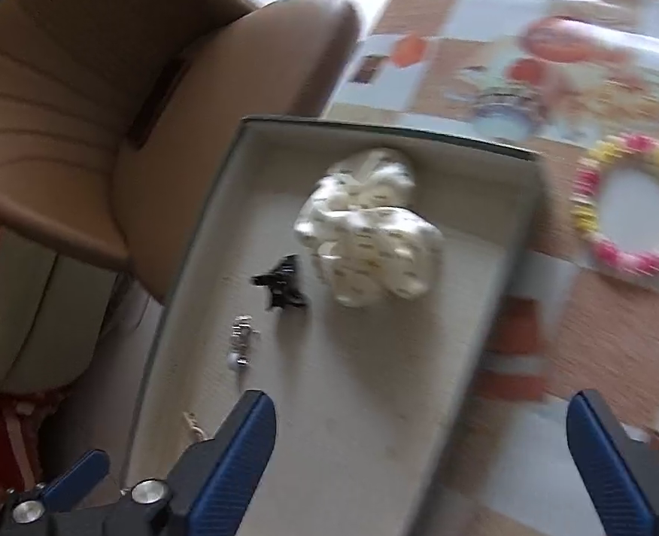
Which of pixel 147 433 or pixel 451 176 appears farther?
pixel 147 433

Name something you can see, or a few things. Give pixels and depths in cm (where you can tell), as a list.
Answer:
- shallow white tray (493, 214): 22.7 cm
- pink-yellow flower ring (633, 205)
- cream scrunchie (372, 231): 22.2 cm
- brown chair (101, 125): 77.2 cm
- silver earring (240, 341): 29.3 cm

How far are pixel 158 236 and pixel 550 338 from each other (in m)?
0.548

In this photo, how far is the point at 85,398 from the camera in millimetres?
1462

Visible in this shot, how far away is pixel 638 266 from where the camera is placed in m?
0.180

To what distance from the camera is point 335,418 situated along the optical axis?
24.8 cm

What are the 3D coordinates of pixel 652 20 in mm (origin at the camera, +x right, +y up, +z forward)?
(187, 156, 201)

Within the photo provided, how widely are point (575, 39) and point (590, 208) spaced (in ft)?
0.384

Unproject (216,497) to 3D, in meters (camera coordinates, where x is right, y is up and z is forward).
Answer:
(-0.024, -0.044, 0.081)

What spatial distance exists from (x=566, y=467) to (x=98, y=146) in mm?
866

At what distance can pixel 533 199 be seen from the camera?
0.193 meters

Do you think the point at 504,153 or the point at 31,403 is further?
the point at 31,403

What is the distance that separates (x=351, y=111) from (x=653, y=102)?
0.196m

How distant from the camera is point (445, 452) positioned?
187 millimetres

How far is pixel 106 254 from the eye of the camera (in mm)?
658

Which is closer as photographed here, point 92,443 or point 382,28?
point 382,28

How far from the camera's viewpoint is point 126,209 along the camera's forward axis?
0.704 metres

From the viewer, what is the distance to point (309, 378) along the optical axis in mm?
263
